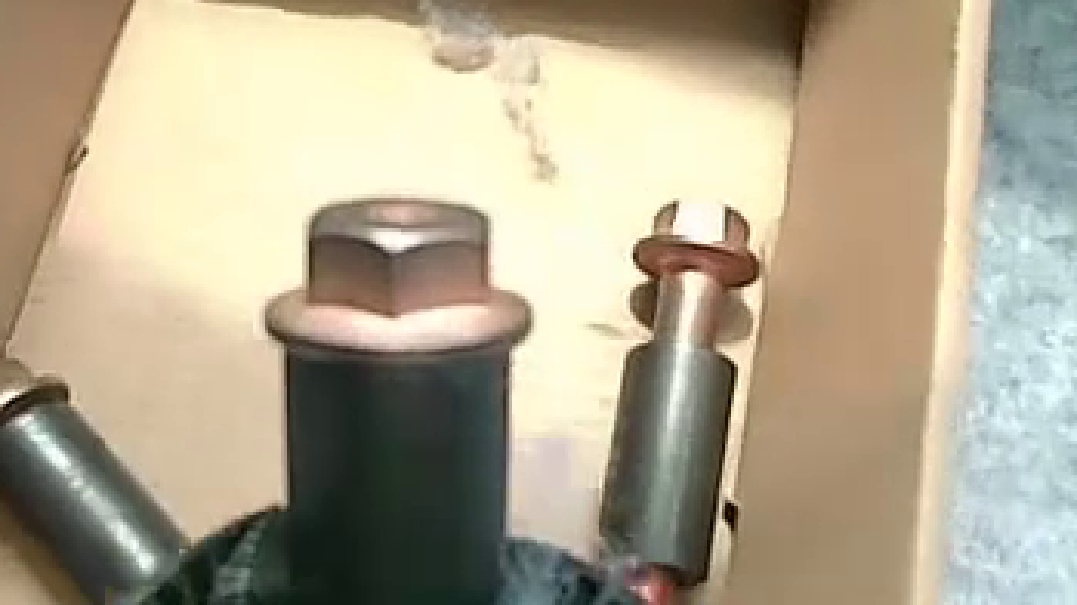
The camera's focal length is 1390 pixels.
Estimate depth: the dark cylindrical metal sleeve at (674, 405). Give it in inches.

8.3

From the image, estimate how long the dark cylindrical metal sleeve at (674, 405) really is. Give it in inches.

1.4

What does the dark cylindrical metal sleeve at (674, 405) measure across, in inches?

0.7

